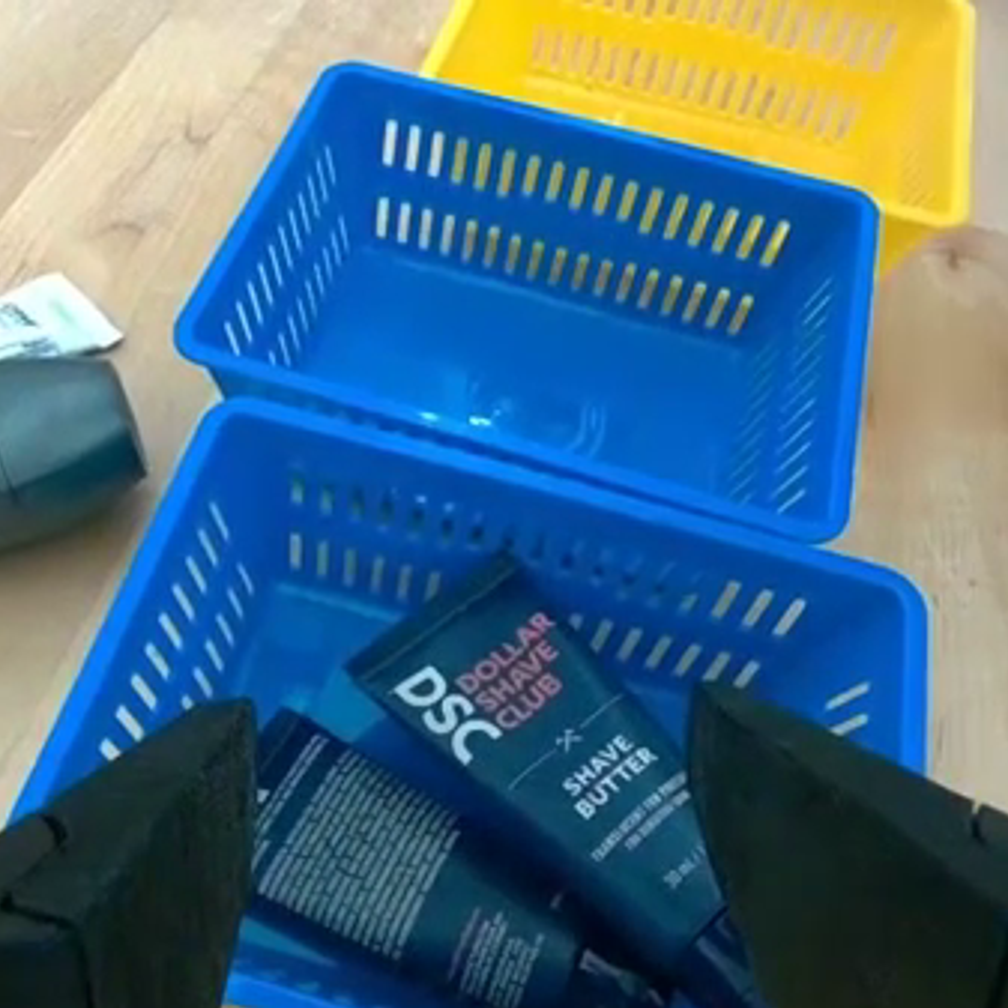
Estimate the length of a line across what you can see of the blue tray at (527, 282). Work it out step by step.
Physical span ≈ 15.2 cm
Edges: (242, 215), (863, 372)
Apparent span = √((863 - 242)² + (372 - 215)²) = 641 px
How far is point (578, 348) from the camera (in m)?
0.30
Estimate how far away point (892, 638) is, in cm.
19.0
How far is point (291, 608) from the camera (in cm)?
24.2
